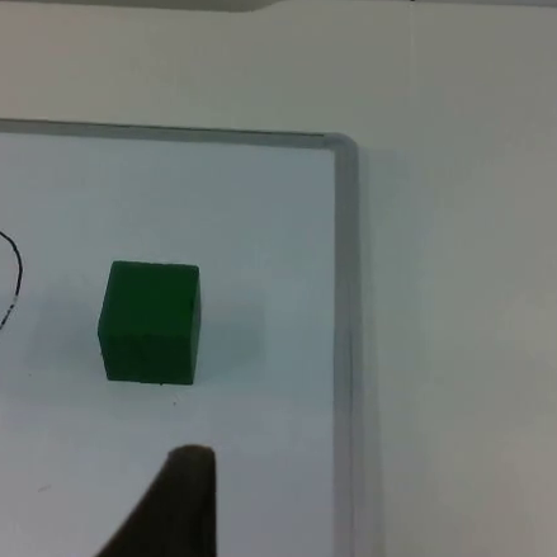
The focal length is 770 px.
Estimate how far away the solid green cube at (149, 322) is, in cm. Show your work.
Actual size: about 6.6 cm
Edge pixels: (145, 382), (153, 264)
Size in pixels = sqrt((153 - 145)^2 + (382 - 264)^2) = 118 px
Distance from the camera = focal length * actual size / size in pixels = 770 * 6.6 / 118 = 43.1 cm
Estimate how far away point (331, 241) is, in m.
0.507
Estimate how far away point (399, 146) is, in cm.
57.4
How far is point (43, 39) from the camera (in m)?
0.668
